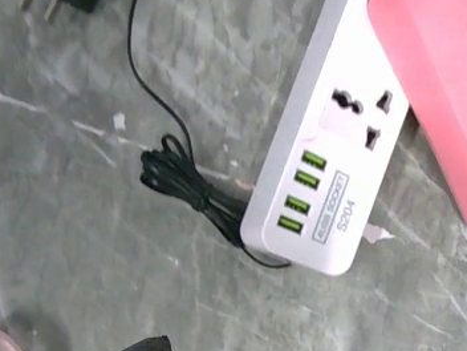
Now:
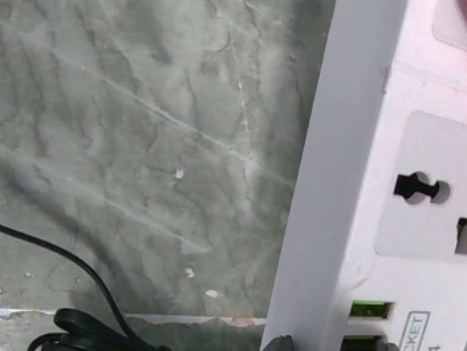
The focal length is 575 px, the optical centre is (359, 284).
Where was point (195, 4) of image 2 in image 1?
[267, 17]
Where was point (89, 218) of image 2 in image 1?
[183, 103]
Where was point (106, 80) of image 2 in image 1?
[215, 40]
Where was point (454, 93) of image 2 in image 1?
[374, 49]
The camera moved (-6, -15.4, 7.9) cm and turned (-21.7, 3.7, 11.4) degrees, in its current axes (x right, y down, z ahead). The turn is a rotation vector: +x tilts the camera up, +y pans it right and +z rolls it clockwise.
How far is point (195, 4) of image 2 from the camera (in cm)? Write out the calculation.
In image 1: (267, 17)
Lens distortion: small
Without the rotation = (267, 17) rotated by (21.7, -3.7, -11.4) degrees = (98, -291)
Shift in y = -291 - 4 = -295 px
Pixels from centre = -291 - 284 = -575 px
Depth = (focal length × move down - pixels from centre × move ahead) / shift = (575 × (-15.4) - (-575) × 7.9) / (-295) = (-8855 - (-4542.5)) / (-295) = -4312.5 / (-295) = 14.6 cm
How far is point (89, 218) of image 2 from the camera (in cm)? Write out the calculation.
In image 1: (183, 103)
Lens distortion: small
Without the rotation = (183, 103) rotated by (21.7, -3.7, -11.4) degrees = (32, -135)
Shift in y = -135 - 218 = -353 px
Pixels from centre = -135 - 284 = -419 px
Depth = (focal length × move down - pixels from centre × move ahead) / shift = (575 × (-15.4) - (-419) × 7.9) / (-353) = (-8855 - (-3310.1)) / (-353) = -5544.9 / (-353) = 15.7 cm
